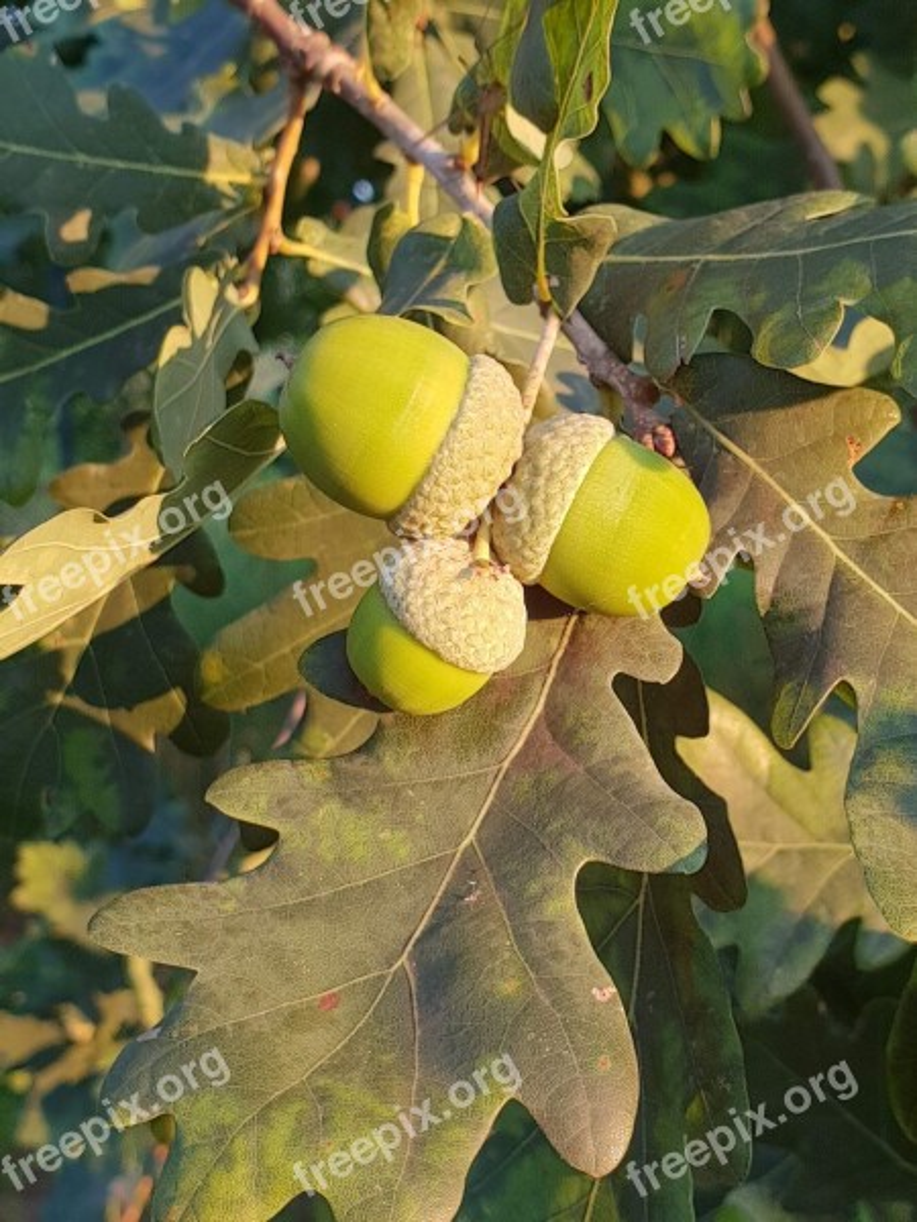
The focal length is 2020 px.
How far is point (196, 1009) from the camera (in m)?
0.213
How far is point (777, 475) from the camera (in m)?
0.231
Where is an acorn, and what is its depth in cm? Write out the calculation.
Location: (402, 424)
Opposite edges: (294, 369), (508, 475)
Span in pixels = √((508 − 294)² + (475 − 369)²) = 239 px
Physical span ≈ 2.5 cm
Depth = focal length × physical span ÷ span in pixels = 2020 × 2.5 ÷ 239 = 21.1 cm
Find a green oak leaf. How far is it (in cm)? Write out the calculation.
Location: (667, 1072)
Opposite edges: (585, 1218), (663, 689)
Span in pixels = √((663 − 585)² + (1218 − 689)²) = 535 px
Physical span ≈ 6.9 cm
Depth = focal length × physical span ÷ span in pixels = 2020 × 6.9 ÷ 535 = 26.1 cm
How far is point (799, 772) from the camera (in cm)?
31.0
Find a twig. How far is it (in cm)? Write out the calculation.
Location: (276, 192)
Opposite edges: (247, 304), (304, 80)
Span in pixels = √((304 − 247)² + (304 − 80)²) = 231 px
Physical span ≈ 3.3 cm
Depth = focal length × physical span ÷ span in pixels = 2020 × 3.3 ÷ 231 = 28.9 cm
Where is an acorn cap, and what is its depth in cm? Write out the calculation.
Location: (469, 457)
Opposite edges: (426, 536), (508, 373)
Span in pixels = √((508 − 426)² + (536 − 373)²) = 182 px
Physical span ≈ 1.9 cm
Depth = focal length × physical span ÷ span in pixels = 2020 × 1.9 ÷ 182 = 21.1 cm
